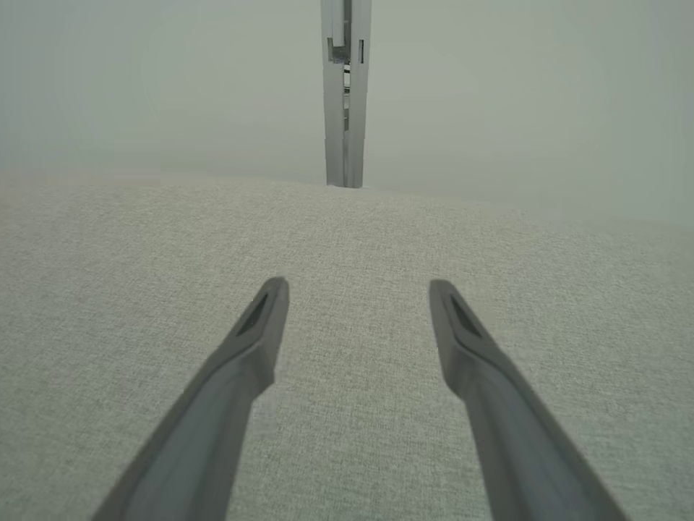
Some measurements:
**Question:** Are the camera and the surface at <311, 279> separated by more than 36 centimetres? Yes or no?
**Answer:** No.

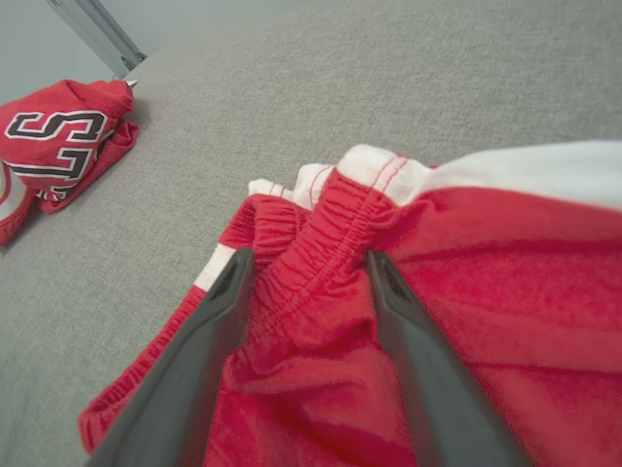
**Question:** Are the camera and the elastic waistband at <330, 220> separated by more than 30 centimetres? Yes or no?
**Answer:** No.

